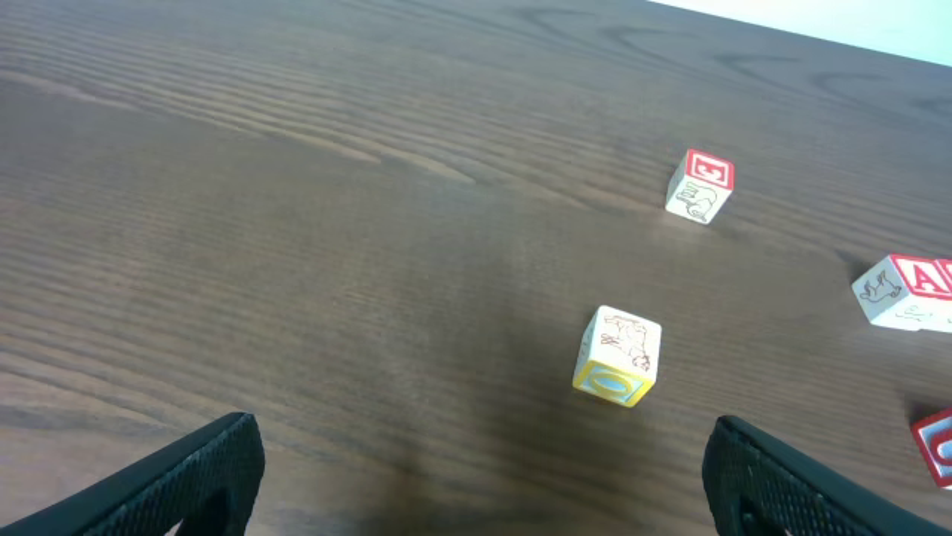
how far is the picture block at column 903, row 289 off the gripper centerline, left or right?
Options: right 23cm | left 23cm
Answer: right 23cm
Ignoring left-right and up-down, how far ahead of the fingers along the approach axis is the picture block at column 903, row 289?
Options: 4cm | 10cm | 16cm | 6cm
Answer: 16cm
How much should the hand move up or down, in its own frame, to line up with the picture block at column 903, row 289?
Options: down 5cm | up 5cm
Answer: down 5cm
